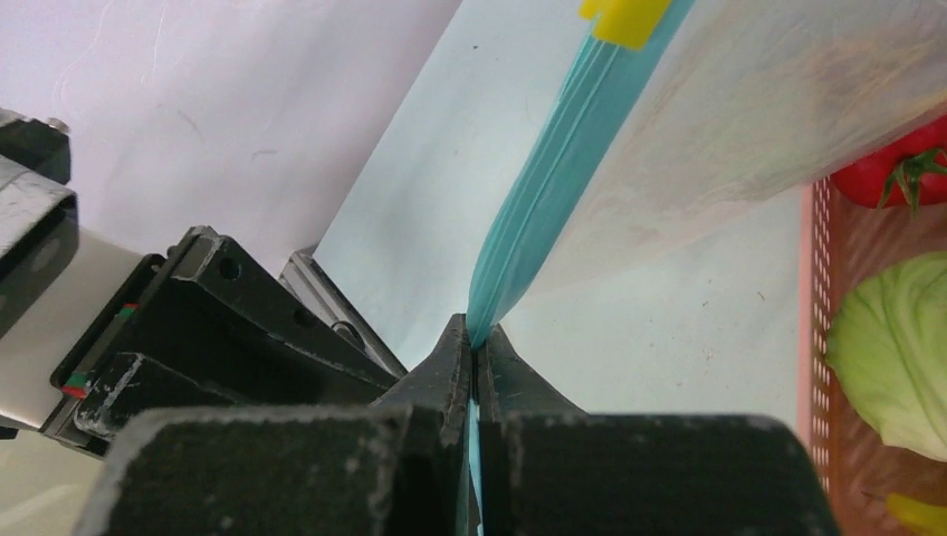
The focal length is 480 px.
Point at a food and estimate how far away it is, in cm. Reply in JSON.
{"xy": [906, 166], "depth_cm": 25.9}
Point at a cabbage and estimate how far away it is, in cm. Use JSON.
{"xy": [886, 345], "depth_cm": 22.4}
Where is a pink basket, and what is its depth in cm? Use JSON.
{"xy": [859, 239], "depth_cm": 30.6}
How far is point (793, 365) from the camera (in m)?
0.312
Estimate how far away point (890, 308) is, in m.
0.225
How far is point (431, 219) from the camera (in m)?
0.588
